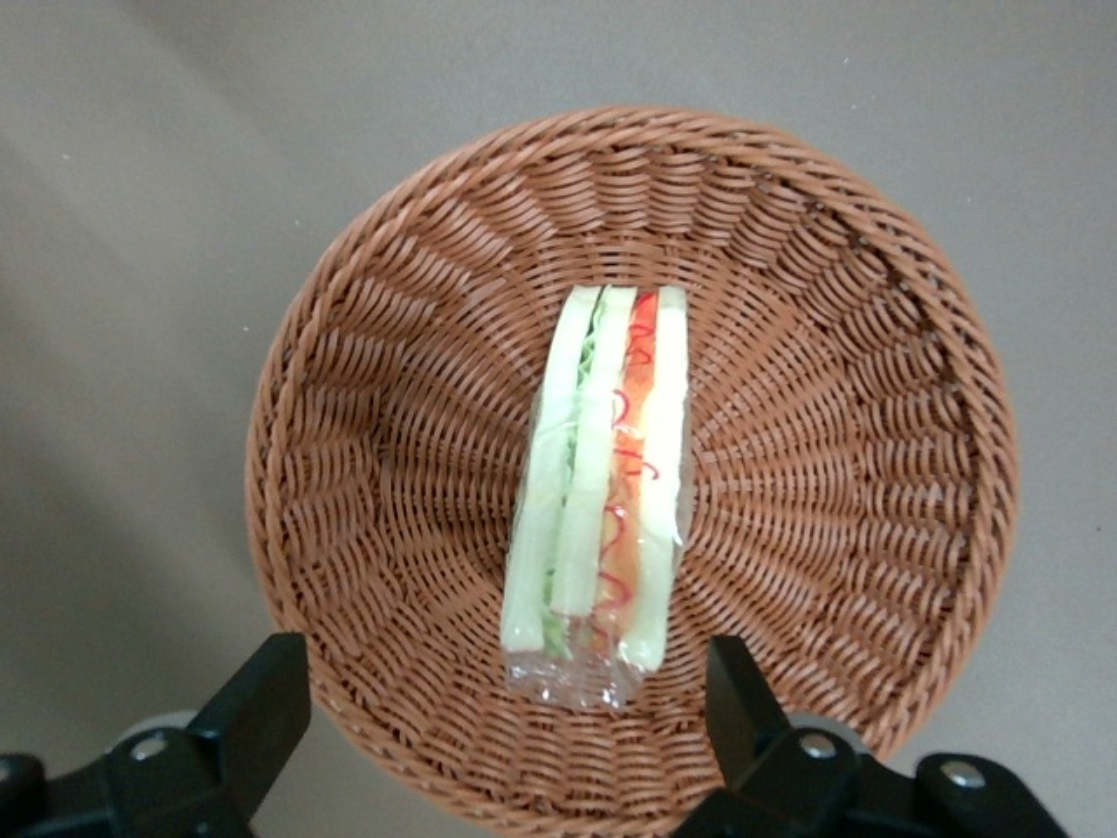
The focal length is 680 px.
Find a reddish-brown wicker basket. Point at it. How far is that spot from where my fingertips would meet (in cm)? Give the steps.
Where the fingertips would meet: at (512, 645), depth ~ 16.3 cm
Reddish-brown wicker basket: at (348, 454), depth ~ 29.1 cm
Ahead = object depth - fingertip depth = 29.1 - 16.3 = 12.8 cm
Right of the fingertips ~ -8.0 cm
Down from the fingertips ~ -4.1 cm
Distance = sqrt(ahead**2 + right**2 + down**2) = sqrt(12.8**2 + (-8.0)**2 + (-4.1)**2) = 15.6 cm
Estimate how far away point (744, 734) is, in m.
0.116
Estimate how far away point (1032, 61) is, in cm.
28.6
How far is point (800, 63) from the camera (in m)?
0.286
